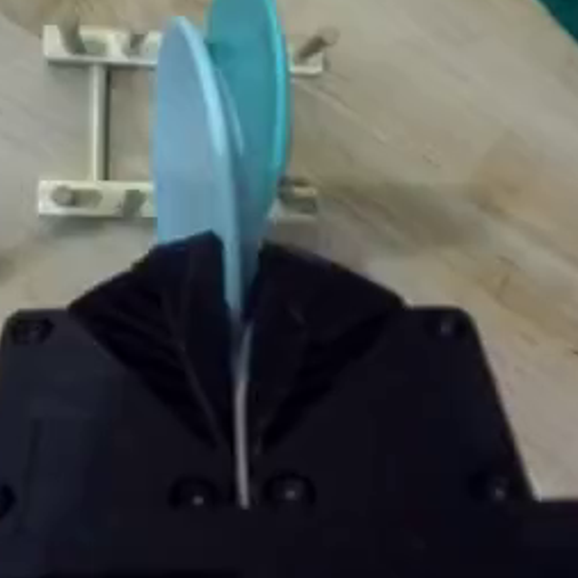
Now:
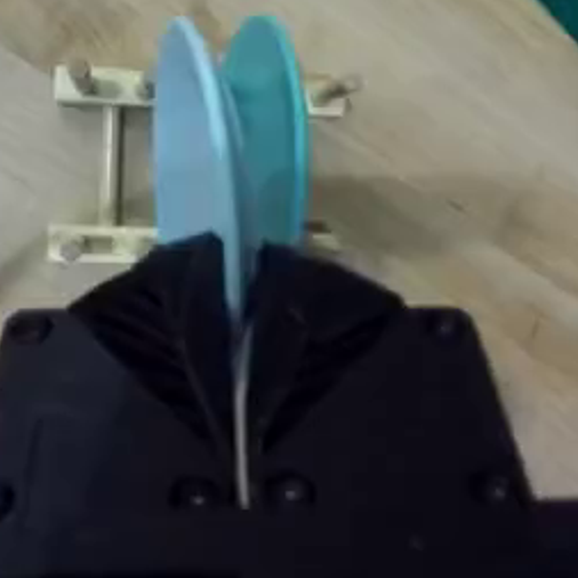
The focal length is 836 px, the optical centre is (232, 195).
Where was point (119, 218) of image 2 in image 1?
[106, 172]
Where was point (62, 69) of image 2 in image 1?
[50, 29]
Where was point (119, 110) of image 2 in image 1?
[106, 69]
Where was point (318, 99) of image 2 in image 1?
[298, 57]
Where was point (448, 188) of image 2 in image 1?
[423, 145]
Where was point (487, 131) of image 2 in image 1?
[459, 90]
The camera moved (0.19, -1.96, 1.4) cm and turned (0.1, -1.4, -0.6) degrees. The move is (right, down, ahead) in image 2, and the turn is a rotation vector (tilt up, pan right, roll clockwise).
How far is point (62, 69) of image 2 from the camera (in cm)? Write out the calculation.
Same point in image 1: (50, 29)
Lens distortion: small
With the camera's turn undone = (50, 29) rotated by (-0.1, 1.4, 0.6) degrees = (73, 30)
Disparity in y = 30 - 69 = -39 px
Pixels from centre = 30 - 195 = -165 px
Depth = (focal length * move down - pixels from centre * move ahead) / disparity = (836 * (-1.96) - (-165) * 1.4) / (-39) = (-1638.56 - (-231)) / (-39) = -1407.56 / (-39) = 36.1 cm
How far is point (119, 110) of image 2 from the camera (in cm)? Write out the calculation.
Same point in image 1: (106, 69)
Lens distortion: small
With the camera's turn undone = (106, 69) rotated by (-0.1, 1.4, 0.6) degrees = (128, 70)
Disparity in y = 70 - 110 = -40 px
Pixels from centre = 70 - 195 = -125 px
Depth = (focal length * move down - pixels from centre * move ahead) / disparity = (836 * (-1.96) - (-125) * 1.4) / (-40) = (-1638.56 - (-175)) / (-40) = -1463.56 / (-40) = 36.6 cm
